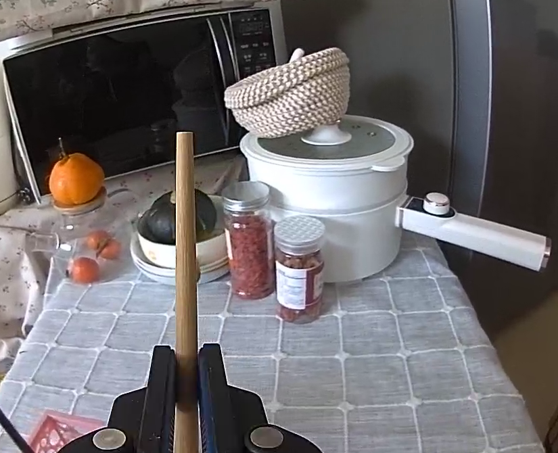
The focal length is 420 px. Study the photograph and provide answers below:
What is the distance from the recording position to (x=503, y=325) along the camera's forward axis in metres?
0.841

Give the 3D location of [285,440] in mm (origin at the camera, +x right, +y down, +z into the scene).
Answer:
(3, 44, 78)

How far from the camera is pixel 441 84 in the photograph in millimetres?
602

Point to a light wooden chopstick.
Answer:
[184,249]

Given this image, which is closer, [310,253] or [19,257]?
[310,253]

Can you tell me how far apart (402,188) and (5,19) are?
23.20 inches

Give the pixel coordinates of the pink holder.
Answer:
[58,435]

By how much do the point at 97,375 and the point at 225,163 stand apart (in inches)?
17.70

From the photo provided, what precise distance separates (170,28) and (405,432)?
2.058 feet

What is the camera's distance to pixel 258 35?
0.655 metres

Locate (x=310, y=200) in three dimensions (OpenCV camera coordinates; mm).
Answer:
(38, -31, 494)

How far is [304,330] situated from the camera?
49.2cm

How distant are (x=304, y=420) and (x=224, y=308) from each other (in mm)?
202

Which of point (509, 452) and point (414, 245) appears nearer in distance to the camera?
point (509, 452)

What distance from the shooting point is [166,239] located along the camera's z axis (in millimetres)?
556

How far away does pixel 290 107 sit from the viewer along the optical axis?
49.3 centimetres

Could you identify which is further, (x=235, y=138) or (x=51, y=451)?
(x=235, y=138)

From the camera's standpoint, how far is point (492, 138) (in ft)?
1.823

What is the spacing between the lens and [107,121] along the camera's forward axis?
60.9cm
